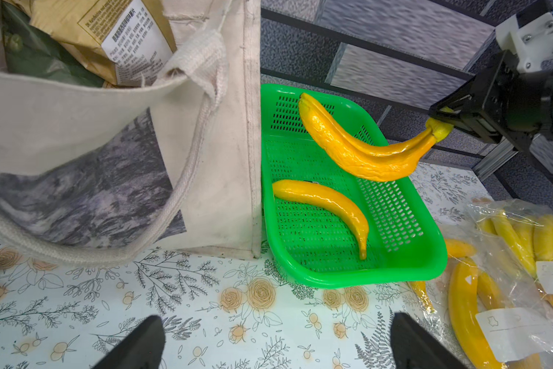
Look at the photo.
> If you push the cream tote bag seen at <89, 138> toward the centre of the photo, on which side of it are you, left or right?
left
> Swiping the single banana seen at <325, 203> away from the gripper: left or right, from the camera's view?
right
